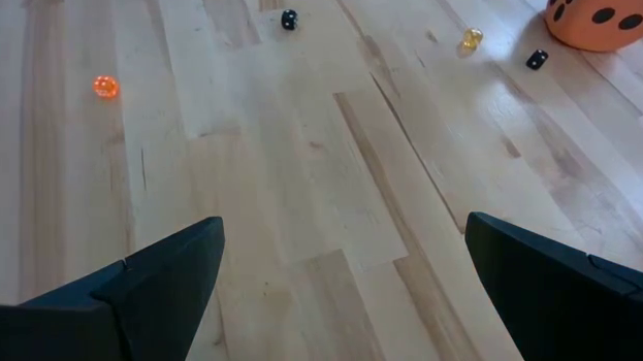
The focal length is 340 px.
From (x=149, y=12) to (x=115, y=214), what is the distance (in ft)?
0.733

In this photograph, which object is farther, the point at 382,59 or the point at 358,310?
the point at 382,59

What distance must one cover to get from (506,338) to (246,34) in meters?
0.336

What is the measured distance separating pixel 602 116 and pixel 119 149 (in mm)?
427

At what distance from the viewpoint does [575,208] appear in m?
0.263

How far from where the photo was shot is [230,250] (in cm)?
23.1

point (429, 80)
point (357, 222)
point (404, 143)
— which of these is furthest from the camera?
point (429, 80)

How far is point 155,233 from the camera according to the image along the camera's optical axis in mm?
233

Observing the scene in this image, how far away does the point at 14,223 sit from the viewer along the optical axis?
0.231 m

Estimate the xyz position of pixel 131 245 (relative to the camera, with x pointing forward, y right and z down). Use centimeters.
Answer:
(22.8, -13.0, 4.5)

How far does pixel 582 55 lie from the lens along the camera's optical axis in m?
0.349

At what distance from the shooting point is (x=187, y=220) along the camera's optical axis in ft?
0.785

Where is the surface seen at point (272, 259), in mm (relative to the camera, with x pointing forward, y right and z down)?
(230, -33, 54)

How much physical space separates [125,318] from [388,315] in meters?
0.186

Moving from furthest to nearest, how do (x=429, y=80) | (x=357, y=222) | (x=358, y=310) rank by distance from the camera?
(x=429, y=80) > (x=357, y=222) > (x=358, y=310)

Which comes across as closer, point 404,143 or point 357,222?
point 357,222

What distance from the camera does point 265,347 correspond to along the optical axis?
0.205m

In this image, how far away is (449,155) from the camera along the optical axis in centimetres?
27.9

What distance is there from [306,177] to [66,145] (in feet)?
0.626

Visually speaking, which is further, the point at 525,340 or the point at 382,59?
the point at 382,59

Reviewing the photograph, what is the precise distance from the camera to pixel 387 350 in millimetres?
208

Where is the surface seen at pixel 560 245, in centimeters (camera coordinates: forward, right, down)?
(8.1, 5.8, 1.6)

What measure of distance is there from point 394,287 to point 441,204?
75 mm
